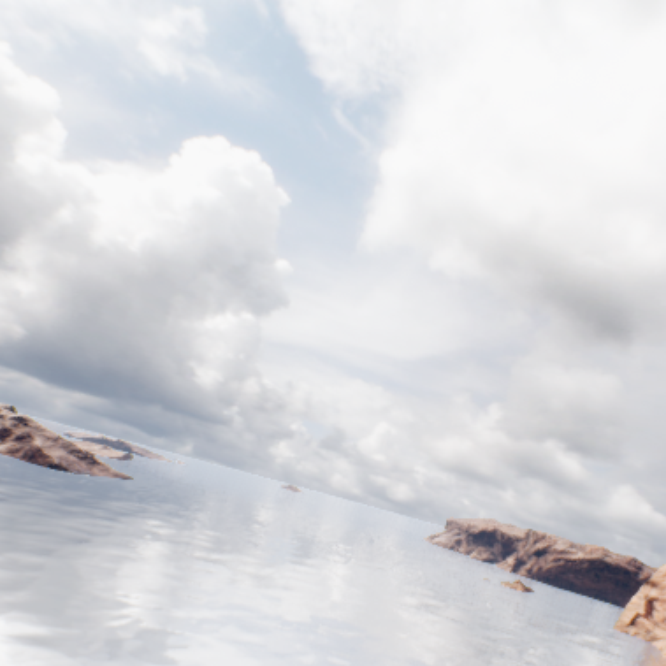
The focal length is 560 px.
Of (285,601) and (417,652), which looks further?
(285,601)

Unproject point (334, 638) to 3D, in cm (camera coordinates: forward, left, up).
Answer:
(4824, -30, -2853)

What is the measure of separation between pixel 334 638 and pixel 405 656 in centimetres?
674

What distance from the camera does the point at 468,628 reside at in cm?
6685

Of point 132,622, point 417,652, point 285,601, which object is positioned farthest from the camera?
point 285,601

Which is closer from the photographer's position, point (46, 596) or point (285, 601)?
point (46, 596)

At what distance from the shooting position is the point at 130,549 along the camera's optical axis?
215 feet

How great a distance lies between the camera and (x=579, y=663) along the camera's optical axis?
62.0 m

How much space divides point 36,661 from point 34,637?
3.80 m

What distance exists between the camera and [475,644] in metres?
59.1

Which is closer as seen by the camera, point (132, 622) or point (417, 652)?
point (132, 622)

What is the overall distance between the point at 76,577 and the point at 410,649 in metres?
31.3

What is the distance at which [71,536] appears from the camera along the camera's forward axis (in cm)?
6452

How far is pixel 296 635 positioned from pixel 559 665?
3426 cm

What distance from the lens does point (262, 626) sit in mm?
46963

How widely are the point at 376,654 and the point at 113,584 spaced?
79.6 ft

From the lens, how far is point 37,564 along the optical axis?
49.9 metres

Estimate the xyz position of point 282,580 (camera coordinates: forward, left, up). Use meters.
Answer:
(68.45, 6.19, -32.18)

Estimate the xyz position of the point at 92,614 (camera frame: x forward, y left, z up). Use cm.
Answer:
(4035, 1735, -2098)

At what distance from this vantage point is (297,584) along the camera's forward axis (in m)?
68.7

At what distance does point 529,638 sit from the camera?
69.7 meters

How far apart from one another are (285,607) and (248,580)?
9.58 metres

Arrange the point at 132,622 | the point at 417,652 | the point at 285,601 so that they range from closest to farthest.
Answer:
1. the point at 132,622
2. the point at 417,652
3. the point at 285,601
